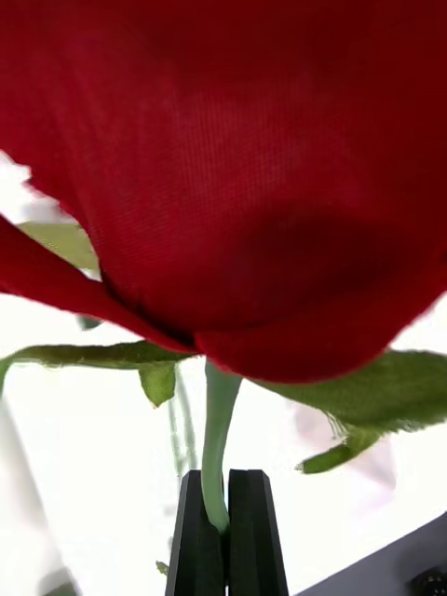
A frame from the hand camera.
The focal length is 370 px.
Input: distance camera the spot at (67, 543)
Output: Roughly 0.284 m.
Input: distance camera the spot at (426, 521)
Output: Roughly 0.453 m.
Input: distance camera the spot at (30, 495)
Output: Roughly 0.311 m.
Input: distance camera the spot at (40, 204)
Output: Roughly 0.278 m.
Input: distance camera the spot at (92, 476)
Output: Roughly 0.312 m.
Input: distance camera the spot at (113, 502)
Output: Roughly 0.319 m.
